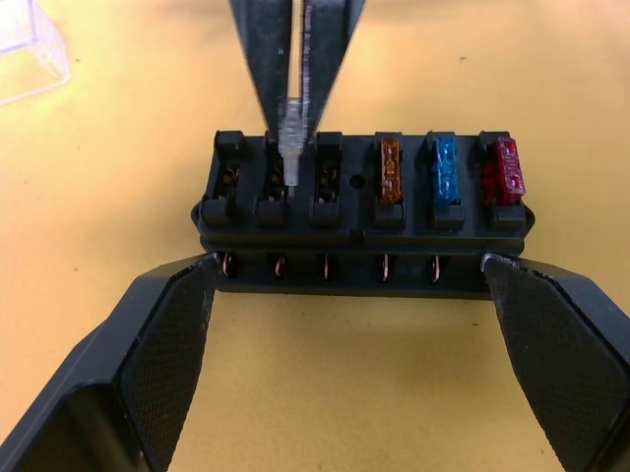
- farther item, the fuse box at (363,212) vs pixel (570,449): The fuse box at (363,212).
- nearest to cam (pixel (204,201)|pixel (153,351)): Pixel (153,351).
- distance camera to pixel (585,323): 64 millimeters.
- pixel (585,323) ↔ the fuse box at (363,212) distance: 60 millimeters.
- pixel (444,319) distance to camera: 120 millimeters.
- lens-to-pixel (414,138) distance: 120 millimeters.
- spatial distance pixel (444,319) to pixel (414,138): 57 millimeters.
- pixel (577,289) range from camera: 70 millimeters.
